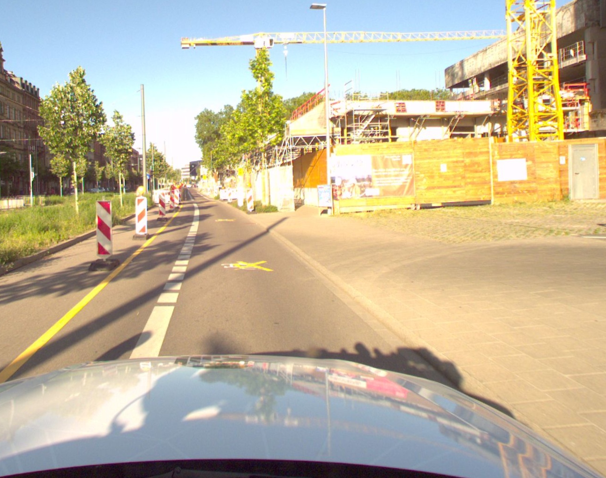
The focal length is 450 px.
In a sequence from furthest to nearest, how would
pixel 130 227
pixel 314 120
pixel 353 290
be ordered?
pixel 314 120, pixel 130 227, pixel 353 290

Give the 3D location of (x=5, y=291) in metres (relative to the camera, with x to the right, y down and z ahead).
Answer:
(-4.22, 0.78, 5.86)

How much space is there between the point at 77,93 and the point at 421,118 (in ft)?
95.9

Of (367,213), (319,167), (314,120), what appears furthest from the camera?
(314,120)

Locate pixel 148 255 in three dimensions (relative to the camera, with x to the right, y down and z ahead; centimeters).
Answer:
(-331, 38, 931)

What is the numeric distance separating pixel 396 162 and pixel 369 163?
3.43 feet

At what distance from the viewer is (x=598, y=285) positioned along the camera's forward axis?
6.36 meters

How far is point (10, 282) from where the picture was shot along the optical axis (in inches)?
252

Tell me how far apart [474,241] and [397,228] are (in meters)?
3.11

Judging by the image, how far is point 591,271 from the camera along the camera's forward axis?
7110mm

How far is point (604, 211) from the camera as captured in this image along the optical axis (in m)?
15.4

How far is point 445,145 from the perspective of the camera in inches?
766

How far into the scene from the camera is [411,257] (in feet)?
28.7

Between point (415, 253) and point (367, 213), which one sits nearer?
point (415, 253)

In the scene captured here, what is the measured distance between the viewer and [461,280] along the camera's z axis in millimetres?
6853

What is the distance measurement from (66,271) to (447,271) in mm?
6191

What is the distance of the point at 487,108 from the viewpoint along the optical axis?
133 feet

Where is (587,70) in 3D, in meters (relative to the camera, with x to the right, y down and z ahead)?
(25.38, -15.64, 46.97)

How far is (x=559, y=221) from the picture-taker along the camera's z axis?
13.3 m

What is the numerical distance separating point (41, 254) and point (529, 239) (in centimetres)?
987

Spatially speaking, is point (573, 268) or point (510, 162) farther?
point (510, 162)

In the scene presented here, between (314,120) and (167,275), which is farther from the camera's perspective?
(314,120)

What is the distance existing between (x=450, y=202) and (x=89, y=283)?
52.4 feet
